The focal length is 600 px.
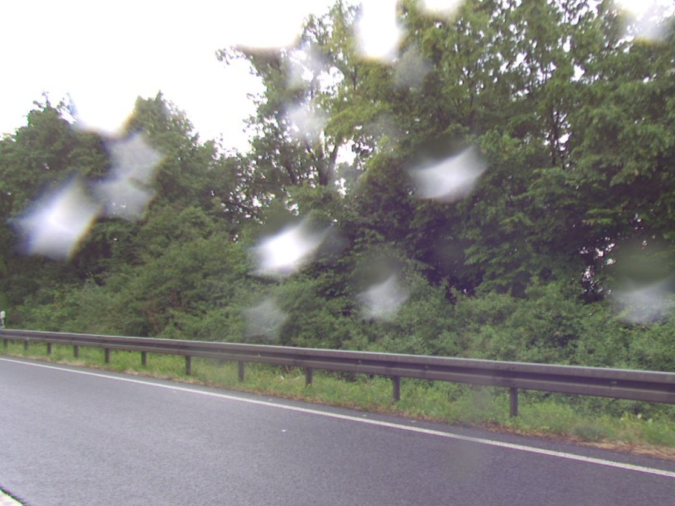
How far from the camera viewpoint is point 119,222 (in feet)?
90.9

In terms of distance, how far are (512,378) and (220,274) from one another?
12.5m

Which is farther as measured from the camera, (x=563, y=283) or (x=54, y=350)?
(x=54, y=350)

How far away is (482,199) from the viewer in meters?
12.6

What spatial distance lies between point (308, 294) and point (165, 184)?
592 inches

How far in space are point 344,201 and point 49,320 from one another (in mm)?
15047

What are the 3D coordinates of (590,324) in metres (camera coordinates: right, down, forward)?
(3.89, 1.07, 8.82)

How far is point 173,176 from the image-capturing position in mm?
26386

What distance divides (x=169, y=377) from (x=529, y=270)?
7.52 metres

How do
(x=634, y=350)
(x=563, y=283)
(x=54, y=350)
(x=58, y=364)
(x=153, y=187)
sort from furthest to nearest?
1. (x=153, y=187)
2. (x=54, y=350)
3. (x=58, y=364)
4. (x=563, y=283)
5. (x=634, y=350)

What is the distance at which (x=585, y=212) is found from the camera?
10.9 metres

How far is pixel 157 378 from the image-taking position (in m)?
12.9

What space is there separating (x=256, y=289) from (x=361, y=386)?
23.2 ft

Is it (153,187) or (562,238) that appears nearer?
(562,238)

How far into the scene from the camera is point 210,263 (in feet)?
60.9

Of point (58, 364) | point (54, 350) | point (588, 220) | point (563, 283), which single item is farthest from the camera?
point (54, 350)

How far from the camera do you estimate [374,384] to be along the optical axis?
10323mm

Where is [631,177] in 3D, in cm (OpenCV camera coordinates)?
(496, -126, 974)

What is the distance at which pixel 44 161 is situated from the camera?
27.2 metres

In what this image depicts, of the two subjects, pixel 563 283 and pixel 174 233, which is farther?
pixel 174 233

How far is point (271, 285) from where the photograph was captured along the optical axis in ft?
50.7

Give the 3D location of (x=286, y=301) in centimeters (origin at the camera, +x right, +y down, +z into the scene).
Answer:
(-104, 102, 1316)

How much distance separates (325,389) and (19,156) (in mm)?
22889
